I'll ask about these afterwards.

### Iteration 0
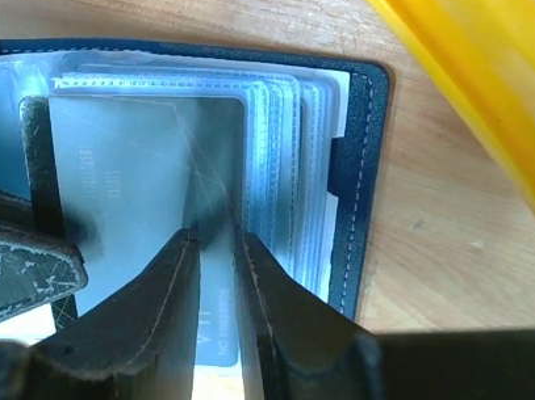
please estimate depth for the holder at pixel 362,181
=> 0.142 meters

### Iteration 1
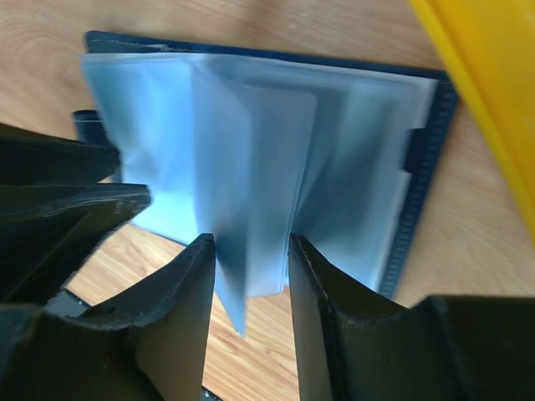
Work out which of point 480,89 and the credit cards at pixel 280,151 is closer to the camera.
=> Point 480,89
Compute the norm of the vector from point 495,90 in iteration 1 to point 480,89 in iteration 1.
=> 0.003 meters
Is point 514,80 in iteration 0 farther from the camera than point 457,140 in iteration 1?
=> No
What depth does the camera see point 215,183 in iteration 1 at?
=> 0.152 meters
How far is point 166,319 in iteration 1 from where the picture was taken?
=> 0.069 meters
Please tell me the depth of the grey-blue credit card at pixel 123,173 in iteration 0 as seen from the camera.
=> 0.139 meters
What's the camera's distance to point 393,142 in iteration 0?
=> 0.137 meters
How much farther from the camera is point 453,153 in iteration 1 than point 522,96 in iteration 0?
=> 0.039 meters
